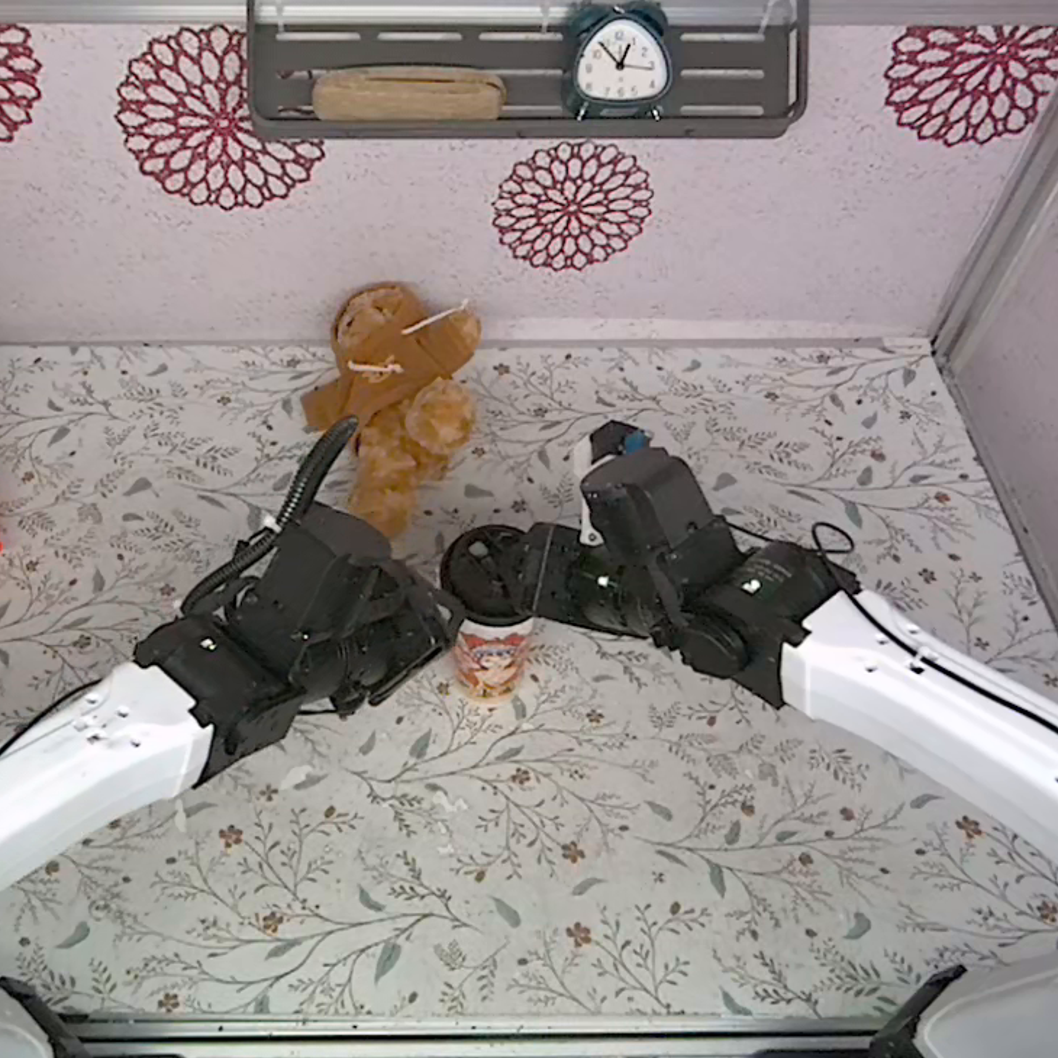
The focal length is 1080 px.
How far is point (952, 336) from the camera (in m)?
1.247
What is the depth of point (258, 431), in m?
1.167
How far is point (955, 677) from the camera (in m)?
0.519
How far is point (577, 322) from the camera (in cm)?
126.6
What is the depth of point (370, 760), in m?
0.930
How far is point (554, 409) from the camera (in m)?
1.187
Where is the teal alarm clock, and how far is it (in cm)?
(619, 51), 91.5 cm
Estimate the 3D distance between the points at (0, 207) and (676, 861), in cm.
90.8
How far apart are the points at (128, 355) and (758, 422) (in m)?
0.711
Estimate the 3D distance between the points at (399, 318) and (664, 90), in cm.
35.2
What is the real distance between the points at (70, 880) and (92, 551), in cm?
32.3
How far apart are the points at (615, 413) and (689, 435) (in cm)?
8.2
